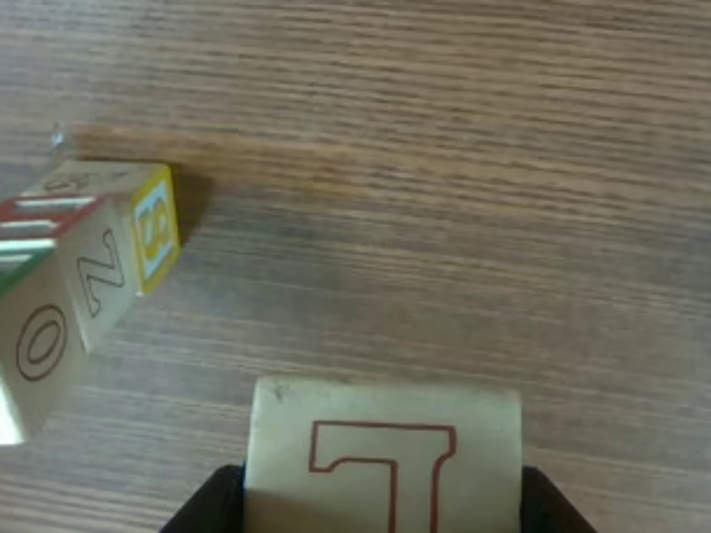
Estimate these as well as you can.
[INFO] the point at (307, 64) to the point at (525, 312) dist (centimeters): 9.7
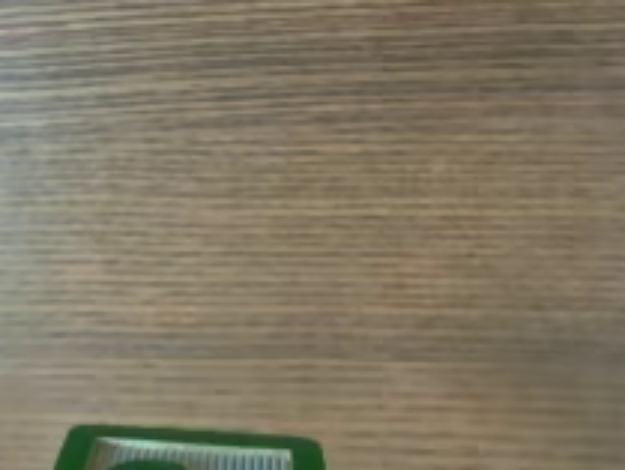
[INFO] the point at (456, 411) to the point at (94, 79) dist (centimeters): 10.3
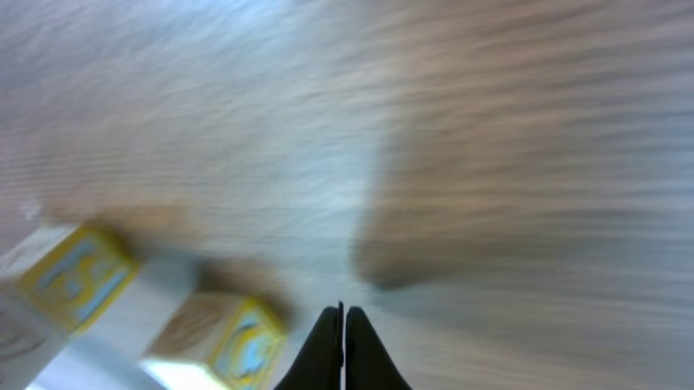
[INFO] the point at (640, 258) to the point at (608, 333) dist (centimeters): 2.6
